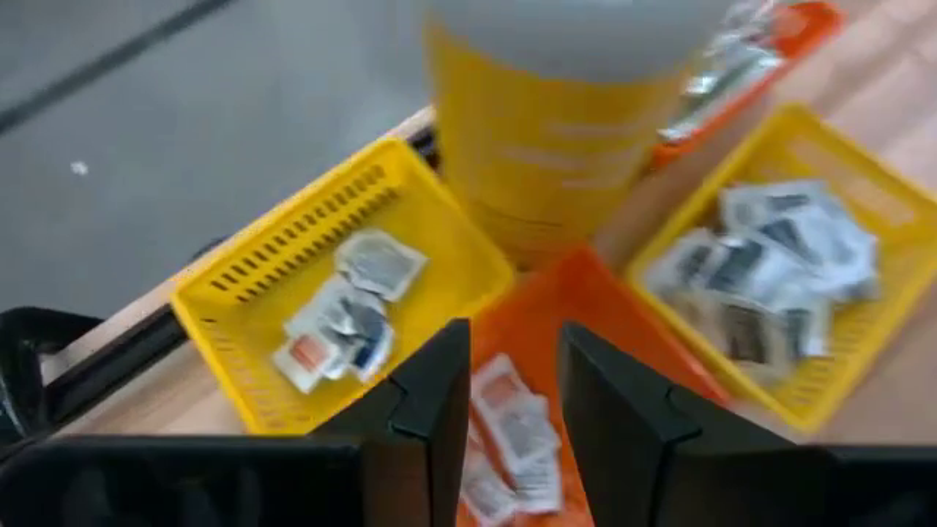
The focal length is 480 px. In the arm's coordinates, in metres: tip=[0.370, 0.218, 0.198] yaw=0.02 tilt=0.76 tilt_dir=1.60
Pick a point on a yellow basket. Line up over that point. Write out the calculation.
Yellow basket: at (795, 148)
Going straight down, the gripper lands at: (493, 425)
Error right in the image ≈ 0.185 m
Error up in the image ≈ 0.154 m
Image right, in the arm's axes = (cos(yaw), sin(yaw)) = (cos(0.02), sin(0.02)) = (1.000, 0.020)
Image up, in the arm's axes = (-sin(yaw), cos(yaw)) = (-0.020, 1.000)
Move = error right · image right + error up · image up = 0.185 · (1.000, 0.020) + 0.154 · (-0.020, 1.000) = (0.182, 0.158) m
Target = tip + move = (0.370, 0.218) + (0.182, 0.158) = (0.552, 0.376) m
Length of the move = √(0.182² + 0.158²) = 0.241 m
Lined up before moving (within 0.02 m)? 0.241 ≥ 0.02, so no
